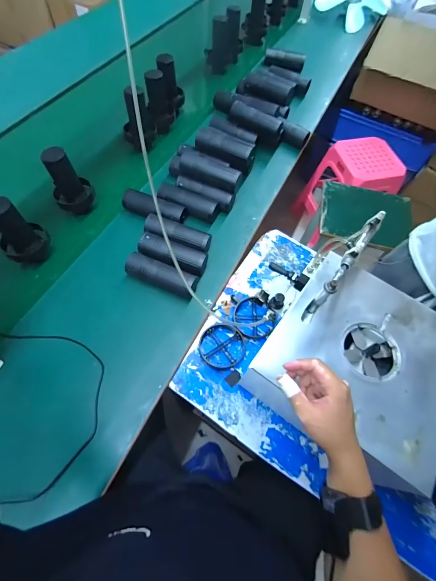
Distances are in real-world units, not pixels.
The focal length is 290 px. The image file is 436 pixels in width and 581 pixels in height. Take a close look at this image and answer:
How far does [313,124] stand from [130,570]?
4.149 feet

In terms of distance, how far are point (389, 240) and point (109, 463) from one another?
1.122m

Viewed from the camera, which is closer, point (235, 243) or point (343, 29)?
point (235, 243)

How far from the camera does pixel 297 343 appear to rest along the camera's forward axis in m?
0.506

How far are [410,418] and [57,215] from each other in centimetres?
92.6

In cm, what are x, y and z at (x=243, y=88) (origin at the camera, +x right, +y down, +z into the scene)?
(9.0, -71.1, 101.7)

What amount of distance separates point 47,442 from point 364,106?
1.984 metres

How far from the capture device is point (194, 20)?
162.6 centimetres

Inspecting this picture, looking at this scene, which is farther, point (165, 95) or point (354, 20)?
point (354, 20)

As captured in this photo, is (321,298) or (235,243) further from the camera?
(235,243)

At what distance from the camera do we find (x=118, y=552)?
10.05 inches

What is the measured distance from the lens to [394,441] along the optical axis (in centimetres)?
43.4

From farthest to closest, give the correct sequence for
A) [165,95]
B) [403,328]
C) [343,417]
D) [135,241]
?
[165,95] → [135,241] → [403,328] → [343,417]

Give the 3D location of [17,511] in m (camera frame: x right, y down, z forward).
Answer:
(-0.305, 0.336, 0.438)

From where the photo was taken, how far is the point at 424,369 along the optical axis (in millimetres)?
492

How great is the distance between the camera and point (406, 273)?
736 millimetres

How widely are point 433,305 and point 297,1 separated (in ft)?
5.715

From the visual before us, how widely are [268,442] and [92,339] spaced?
0.417 m

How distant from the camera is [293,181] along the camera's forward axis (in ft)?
6.170

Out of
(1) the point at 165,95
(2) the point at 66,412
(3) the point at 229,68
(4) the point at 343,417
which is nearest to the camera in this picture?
(4) the point at 343,417

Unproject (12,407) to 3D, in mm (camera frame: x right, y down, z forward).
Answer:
(-404, 230, 567)

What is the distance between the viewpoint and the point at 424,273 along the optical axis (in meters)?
0.685

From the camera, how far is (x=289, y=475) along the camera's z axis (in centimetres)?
54.4
